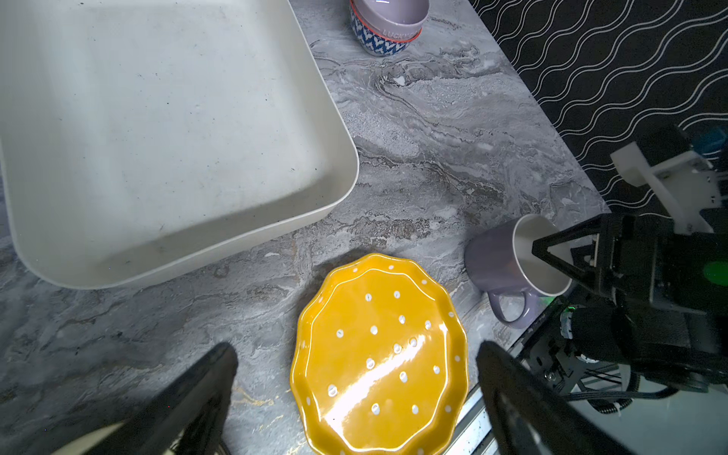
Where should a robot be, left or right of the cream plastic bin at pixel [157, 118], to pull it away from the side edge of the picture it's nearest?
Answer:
right
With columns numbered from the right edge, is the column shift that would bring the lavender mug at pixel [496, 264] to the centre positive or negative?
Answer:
positive
